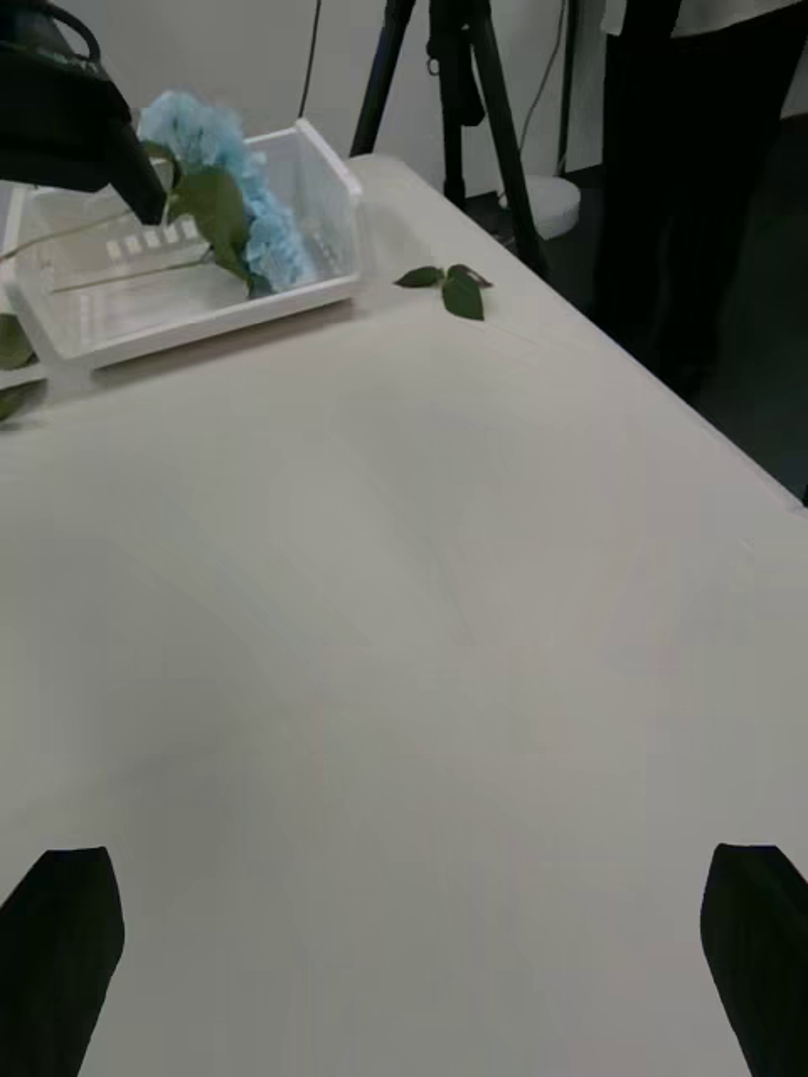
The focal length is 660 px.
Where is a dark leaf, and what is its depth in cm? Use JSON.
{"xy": [462, 297], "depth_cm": 72.4}
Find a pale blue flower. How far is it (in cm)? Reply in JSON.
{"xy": [276, 244], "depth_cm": 74.6}
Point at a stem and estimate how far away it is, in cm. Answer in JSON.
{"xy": [74, 229], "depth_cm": 81.5}
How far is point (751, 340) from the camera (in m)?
1.841
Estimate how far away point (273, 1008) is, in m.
0.325
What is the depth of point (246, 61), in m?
1.808
